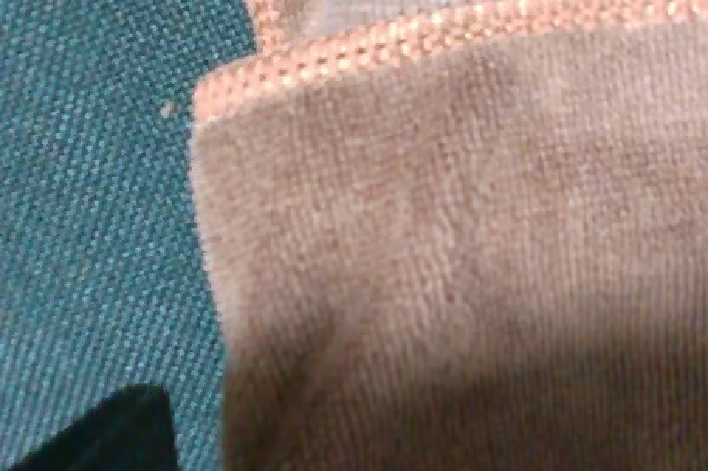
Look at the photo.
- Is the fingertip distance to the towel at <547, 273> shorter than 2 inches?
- Yes.
